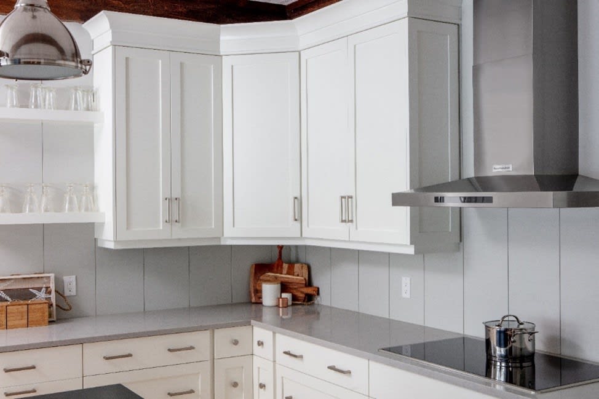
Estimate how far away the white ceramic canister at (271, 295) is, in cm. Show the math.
Endpoints: (271, 282), (271, 306)
Actual size ≈ 14.4 cm
Apparent size = 306 − 282 = 24 px
Focal length ≈ 700 px
Depth = focal length × actual size ÷ apparent size = 700 × 14.4 ÷ 24 = 420.0 cm
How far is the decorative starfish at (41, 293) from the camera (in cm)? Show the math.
Endpoints: (29, 290), (51, 290)
Actual size ≈ 11.2 cm
Apparent size = 51 − 29 = 22 px
Depth = focal length × actual size ÷ apparent size = 700 × 11.2 ÷ 22 = 356.4 cm
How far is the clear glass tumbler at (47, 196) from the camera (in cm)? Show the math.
Endpoints: (46, 184), (47, 212)
Actual size ≈ 14.0 cm
Apparent size = √((47 − 46)² + (212 − 184)²) = 28 px
Depth = focal length × actual size ÷ apparent size = 700 × 14.0 ÷ 28 = 350.0 cm
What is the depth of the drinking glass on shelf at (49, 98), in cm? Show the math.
Endpoints: (50, 87), (50, 109)
Actual size ≈ 11.3 cm
Apparent size = 109 − 87 = 22 px
Depth = focal length × actual size ÷ apparent size = 700 × 11.3 ÷ 22 = 359.5 cm
